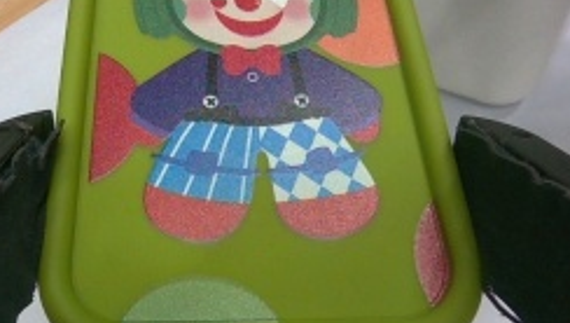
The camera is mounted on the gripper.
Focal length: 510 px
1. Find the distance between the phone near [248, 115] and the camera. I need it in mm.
~92 mm
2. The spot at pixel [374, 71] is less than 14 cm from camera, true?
yes
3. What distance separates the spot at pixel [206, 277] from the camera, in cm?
~8 cm
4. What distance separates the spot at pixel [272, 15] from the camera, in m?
~0.10 m
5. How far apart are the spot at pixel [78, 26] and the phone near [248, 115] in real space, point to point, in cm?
~4 cm
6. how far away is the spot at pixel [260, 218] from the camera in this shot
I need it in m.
~0.09 m
